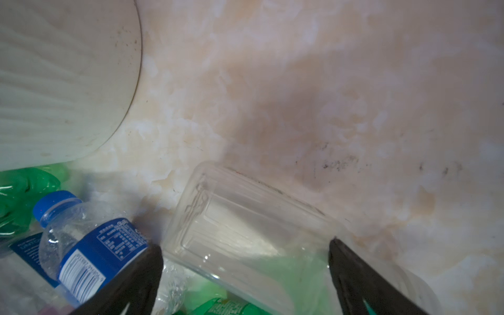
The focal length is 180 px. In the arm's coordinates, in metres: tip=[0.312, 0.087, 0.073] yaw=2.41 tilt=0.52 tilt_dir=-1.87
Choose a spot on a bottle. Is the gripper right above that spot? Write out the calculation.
Bottle: pixel (92, 242)
Spot straight below the gripper: (259, 210)
Gap right in the image: about -0.126 m
Gap up in the image: about -0.017 m
Image right, in the arm's axes = (cos(yaw), sin(yaw)) = (cos(2.41), sin(2.41)) = (-0.744, 0.668)
Image up, in the arm's axes = (-sin(yaw), cos(yaw)) = (-0.668, -0.744)
Move = gap right * image right + gap up * image up = -0.126 * (-0.744, 0.668) + (-0.017) * (-0.668, -0.744) = (0.105, -0.072) m
New position = tip + move = (0.312, 0.087) + (0.105, -0.072) = (0.417, 0.015) m
Length of the move = sqrt(0.105^2 + (-0.072)^2) = 0.127 m
Lined up (within 0.02 m)? 0.127 >= 0.02, so no
